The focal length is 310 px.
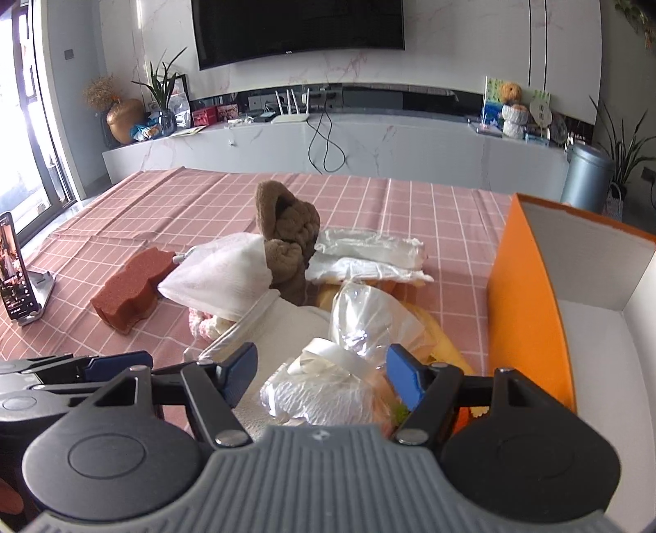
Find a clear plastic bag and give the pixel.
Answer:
(349,369)

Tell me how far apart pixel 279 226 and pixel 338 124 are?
4.189 feet

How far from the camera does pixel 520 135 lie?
119.8 centimetres

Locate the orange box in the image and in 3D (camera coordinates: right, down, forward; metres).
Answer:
(529, 304), at (0.134, 0.018, 0.168)

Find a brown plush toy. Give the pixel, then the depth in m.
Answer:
[287, 238], 0.311 m

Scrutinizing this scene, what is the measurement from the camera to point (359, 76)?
139.9 cm

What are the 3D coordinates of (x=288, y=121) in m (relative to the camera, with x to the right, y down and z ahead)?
(-0.182, -0.801, 1.442)

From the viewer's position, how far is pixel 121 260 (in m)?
0.40

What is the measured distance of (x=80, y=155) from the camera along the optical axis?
1787mm

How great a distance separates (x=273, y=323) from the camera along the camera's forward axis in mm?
212

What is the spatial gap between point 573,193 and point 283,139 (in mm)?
1493

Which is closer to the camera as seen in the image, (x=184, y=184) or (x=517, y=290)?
(x=517, y=290)

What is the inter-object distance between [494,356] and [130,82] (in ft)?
8.75

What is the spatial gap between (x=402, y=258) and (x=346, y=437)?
222mm

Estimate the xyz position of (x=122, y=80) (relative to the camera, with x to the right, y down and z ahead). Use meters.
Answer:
(-1.583, -1.534, 1.647)

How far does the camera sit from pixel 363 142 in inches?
55.18

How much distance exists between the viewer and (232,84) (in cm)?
158.6

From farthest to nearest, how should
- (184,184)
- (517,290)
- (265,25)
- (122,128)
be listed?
1. (122,128)
2. (265,25)
3. (184,184)
4. (517,290)

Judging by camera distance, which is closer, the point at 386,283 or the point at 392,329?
the point at 392,329

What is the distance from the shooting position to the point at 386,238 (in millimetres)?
277
